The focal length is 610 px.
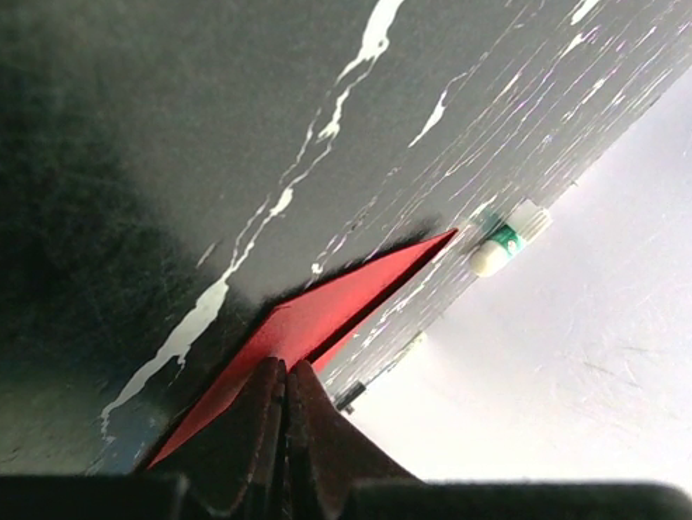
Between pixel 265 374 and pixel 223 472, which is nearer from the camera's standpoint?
pixel 223 472

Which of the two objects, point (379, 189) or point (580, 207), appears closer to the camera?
point (379, 189)

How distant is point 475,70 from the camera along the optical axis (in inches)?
3.47

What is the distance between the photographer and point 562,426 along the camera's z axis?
83.6cm

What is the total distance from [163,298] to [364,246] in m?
0.057

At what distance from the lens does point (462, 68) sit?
0.083 metres

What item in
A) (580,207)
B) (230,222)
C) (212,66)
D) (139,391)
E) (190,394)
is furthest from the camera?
(580,207)

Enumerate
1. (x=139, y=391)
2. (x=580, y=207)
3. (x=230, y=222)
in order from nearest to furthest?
(x=230, y=222) → (x=139, y=391) → (x=580, y=207)

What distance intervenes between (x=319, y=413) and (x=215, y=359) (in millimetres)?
21

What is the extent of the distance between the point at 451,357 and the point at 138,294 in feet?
2.804

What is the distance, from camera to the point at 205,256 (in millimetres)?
68

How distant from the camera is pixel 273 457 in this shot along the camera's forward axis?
8.5cm

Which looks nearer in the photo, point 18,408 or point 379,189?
point 18,408

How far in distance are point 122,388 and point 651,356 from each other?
2.647 feet

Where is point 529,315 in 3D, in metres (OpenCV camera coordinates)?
(0.242, 0.074, 0.827)

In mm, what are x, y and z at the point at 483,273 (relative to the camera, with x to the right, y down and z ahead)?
(85, 9, 390)

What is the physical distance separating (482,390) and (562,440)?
122 millimetres

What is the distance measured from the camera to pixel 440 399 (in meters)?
0.907

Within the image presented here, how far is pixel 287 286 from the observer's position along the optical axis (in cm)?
10.2

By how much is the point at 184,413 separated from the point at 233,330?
0.036 m

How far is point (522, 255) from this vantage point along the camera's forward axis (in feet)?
2.677

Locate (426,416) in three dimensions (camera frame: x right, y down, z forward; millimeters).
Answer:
(120, 238, 924)

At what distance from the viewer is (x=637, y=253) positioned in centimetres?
75.8
